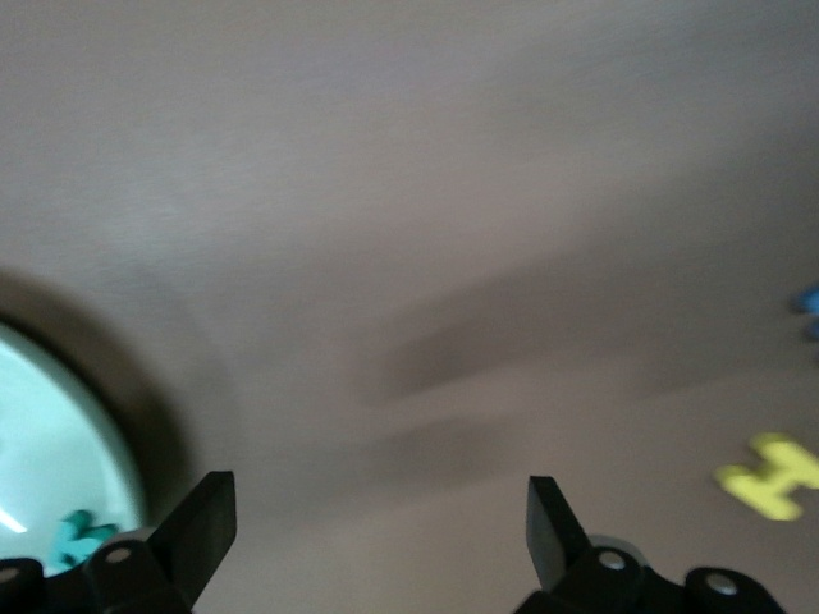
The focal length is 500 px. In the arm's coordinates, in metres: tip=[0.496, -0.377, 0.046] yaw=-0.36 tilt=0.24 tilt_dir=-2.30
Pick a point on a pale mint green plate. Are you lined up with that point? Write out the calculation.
Pale mint green plate: at (67, 463)
Going straight down, the gripper lands at: (400, 417)
Error right in the image ≈ -0.161 m
Error up in the image ≈ -0.030 m
Image right, in the arm's axes = (cos(yaw), sin(yaw)) = (cos(-0.36), sin(-0.36)) = (0.936, -0.352)
Image up, in the arm's axes = (-sin(yaw), cos(yaw)) = (0.352, 0.936)
Move = error right × image right + error up × image up = -0.161 × (0.936, -0.352) + (-0.030) × (0.352, 0.936) = (-0.161, 0.029) m
New position = tip + move = (0.496, -0.377) + (-0.161, 0.029) = (0.335, -0.348) m
Length of the move = √((-0.161)² + 0.029²) = 0.164 m
Lined up (within 0.02 m)? 0.164 ≥ 0.02, so no
